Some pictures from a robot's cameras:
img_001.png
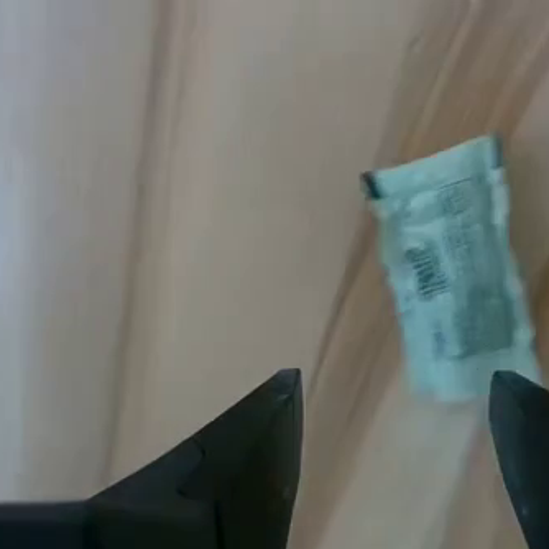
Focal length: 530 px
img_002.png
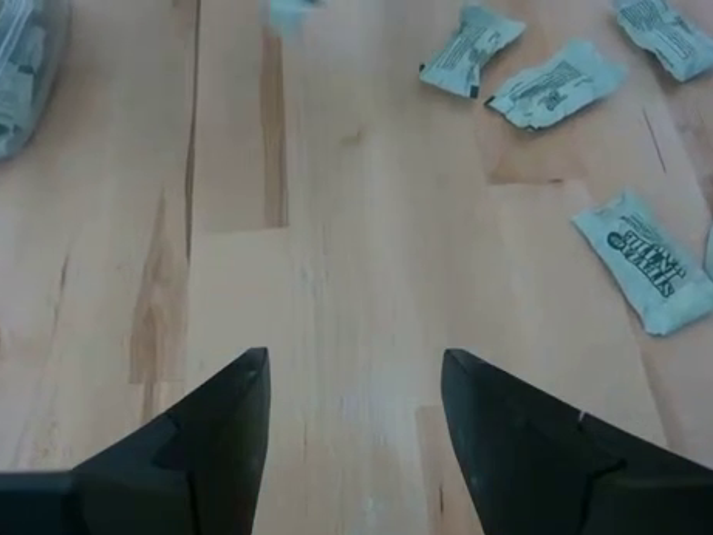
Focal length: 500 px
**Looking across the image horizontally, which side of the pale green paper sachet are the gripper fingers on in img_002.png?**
Left

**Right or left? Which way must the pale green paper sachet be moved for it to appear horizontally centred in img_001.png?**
Left

